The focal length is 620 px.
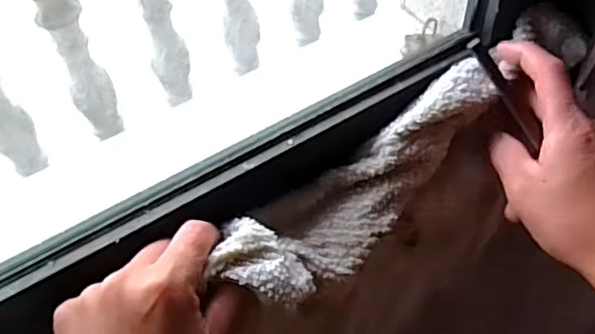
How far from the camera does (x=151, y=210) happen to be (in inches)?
12.44

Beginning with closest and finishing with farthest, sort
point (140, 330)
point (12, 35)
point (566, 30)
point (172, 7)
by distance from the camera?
point (140, 330) < point (566, 30) < point (12, 35) < point (172, 7)

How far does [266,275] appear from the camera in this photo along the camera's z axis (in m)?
0.303

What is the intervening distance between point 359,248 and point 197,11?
3.875 feet

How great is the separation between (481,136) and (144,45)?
3.732 ft

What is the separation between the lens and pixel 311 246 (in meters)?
0.344

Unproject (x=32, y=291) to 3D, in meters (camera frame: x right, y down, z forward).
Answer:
(-0.127, 0.060, 0.296)

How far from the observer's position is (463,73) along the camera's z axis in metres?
0.363

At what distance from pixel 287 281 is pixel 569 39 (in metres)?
0.226

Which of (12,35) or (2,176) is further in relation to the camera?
(2,176)

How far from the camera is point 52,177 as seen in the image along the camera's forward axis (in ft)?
4.771

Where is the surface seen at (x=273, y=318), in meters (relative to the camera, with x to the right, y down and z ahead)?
(-0.013, 0.082, 0.335)

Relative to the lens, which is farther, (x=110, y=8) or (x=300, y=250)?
(x=110, y=8)

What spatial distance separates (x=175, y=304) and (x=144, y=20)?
1166 millimetres

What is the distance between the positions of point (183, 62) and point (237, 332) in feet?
4.091

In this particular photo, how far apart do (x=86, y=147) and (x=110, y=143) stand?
0.057 metres

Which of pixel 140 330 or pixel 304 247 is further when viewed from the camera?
pixel 304 247

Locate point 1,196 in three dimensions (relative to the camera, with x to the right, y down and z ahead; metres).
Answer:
(-0.681, 0.067, 1.419)

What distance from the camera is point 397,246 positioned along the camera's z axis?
0.375 meters

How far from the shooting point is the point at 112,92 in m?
1.429

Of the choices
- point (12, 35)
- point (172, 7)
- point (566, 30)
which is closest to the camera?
point (566, 30)

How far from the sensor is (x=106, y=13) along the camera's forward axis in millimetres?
1296

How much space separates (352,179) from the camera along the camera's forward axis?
1.165ft
